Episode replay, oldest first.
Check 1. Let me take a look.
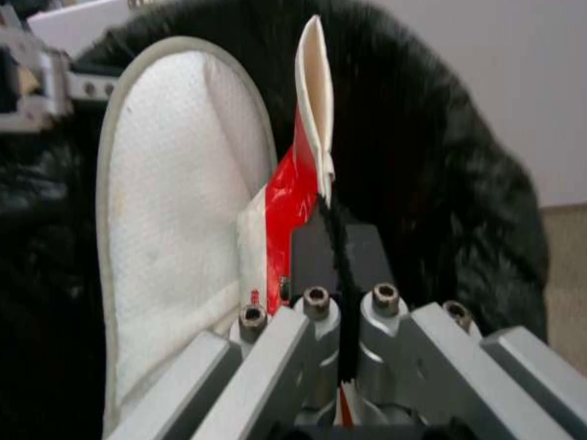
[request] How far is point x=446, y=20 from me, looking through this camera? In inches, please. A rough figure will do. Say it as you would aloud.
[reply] eighteen inches
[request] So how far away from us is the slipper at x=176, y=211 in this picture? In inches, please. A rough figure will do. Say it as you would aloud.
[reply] eight inches
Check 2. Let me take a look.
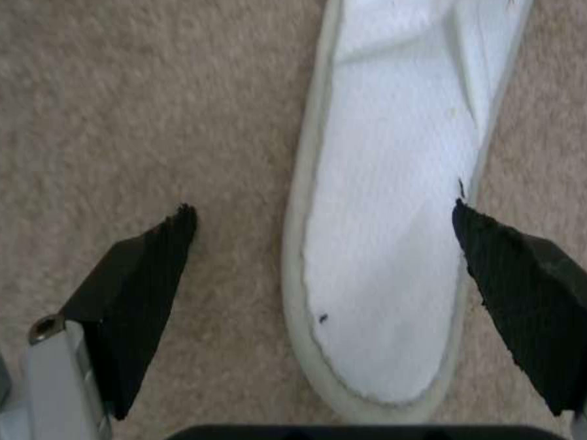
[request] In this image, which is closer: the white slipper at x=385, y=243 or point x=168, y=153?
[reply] point x=168, y=153
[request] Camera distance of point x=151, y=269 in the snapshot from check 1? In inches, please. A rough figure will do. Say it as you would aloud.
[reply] eight inches
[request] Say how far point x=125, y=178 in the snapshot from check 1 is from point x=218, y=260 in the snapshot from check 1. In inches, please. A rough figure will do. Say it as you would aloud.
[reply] three inches
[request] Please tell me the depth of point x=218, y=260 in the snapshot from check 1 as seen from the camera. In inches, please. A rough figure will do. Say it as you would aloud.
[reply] eight inches
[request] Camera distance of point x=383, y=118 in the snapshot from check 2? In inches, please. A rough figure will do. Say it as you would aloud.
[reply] six inches
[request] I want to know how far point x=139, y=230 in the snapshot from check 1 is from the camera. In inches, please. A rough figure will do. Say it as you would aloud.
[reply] eight inches
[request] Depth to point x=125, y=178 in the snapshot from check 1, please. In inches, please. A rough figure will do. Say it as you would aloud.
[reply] eight inches
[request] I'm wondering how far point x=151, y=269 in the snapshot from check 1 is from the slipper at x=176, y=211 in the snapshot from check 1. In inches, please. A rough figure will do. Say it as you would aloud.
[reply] one inch
